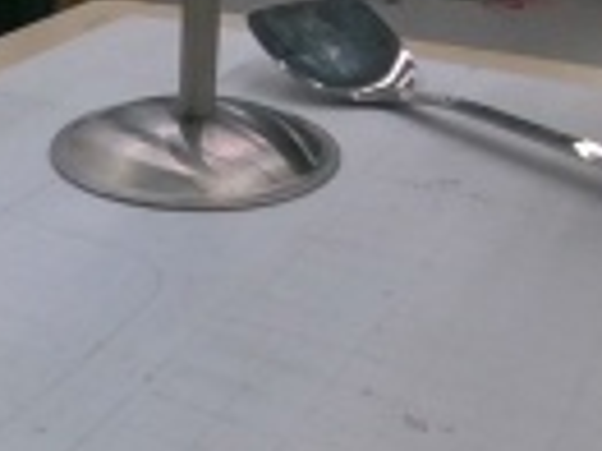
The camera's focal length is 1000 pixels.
Query: Give the depth of pixel (89, 324) relative to the camera.
Result: Depth: 37.1cm.
Query: Give the depth of pixel (585, 181) relative to the camera.
Result: Depth: 53.1cm.
Query: Give the depth of pixel (39, 158) relative to the camera.
Result: Depth: 50.7cm.
Query: Give the depth of pixel (581, 411) relative to the camera.
Result: Depth: 35.5cm.
Query: Give the depth of pixel (232, 324) relative to the camera.
Result: Depth: 38.1cm.
Query: Give the depth of pixel (232, 177) relative to the camera.
Result: Depth: 49.5cm.
Query: From the camera, how far is pixel (448, 333)?
Result: About 39.0cm from the camera.
